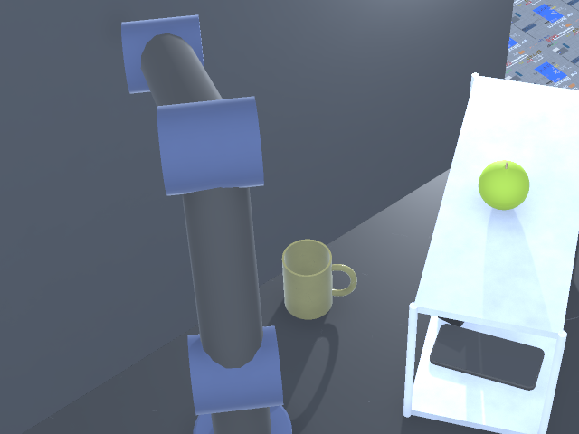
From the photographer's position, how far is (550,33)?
3421 millimetres

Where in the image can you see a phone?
(487, 356)

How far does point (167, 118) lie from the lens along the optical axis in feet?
4.389

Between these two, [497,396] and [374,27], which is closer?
[497,396]

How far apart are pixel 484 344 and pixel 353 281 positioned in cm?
20.9

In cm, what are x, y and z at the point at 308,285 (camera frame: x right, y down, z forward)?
(2.7, 9.8, 175.1)

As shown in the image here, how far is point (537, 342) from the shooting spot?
68.89 inches

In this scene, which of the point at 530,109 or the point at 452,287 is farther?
the point at 530,109

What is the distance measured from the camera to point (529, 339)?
175.4 centimetres

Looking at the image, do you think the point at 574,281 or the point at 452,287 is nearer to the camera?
the point at 452,287

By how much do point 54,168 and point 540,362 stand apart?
30.97 inches

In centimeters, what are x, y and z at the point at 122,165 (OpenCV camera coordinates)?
(-27.1, -8.3, 197.9)

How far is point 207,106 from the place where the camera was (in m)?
1.351

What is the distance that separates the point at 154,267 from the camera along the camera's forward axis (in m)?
2.184

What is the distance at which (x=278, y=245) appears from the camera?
94.31 inches

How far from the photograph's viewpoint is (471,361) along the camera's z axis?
1.721m

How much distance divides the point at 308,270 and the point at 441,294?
1.138ft

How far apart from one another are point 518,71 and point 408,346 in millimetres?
1890
